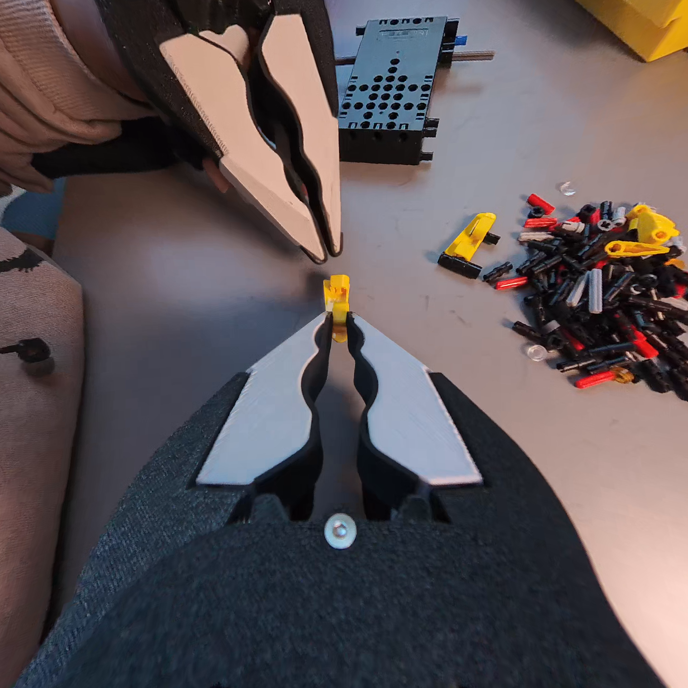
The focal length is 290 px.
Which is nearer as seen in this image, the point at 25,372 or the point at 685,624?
the point at 685,624

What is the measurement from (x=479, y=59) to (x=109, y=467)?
35.7cm

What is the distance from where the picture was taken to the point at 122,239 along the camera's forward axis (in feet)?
0.73

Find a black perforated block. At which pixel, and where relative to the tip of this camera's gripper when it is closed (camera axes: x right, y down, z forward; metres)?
(387, 93), offset (0.028, -0.148, 0.035)

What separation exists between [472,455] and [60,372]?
0.745 feet

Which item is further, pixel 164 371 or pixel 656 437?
pixel 164 371

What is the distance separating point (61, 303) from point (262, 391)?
193mm

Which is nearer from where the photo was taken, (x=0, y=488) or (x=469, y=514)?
(x=469, y=514)

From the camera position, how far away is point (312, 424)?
7.7cm

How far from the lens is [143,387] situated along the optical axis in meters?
0.18

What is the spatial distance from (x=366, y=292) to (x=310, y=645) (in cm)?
15.5

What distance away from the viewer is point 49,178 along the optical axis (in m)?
0.26

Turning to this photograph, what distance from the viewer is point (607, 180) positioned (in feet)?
0.56

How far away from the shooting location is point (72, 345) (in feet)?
0.61

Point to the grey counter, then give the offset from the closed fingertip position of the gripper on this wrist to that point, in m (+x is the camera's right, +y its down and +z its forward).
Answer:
(495, 387), offset (0.077, 0.037, -0.005)

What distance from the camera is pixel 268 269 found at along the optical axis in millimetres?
192

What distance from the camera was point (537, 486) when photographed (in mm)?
63

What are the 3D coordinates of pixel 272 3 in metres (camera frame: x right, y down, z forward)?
(-0.031, -0.149, 0.126)

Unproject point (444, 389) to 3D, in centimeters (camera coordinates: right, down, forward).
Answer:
(3.1, 1.4, 8.8)
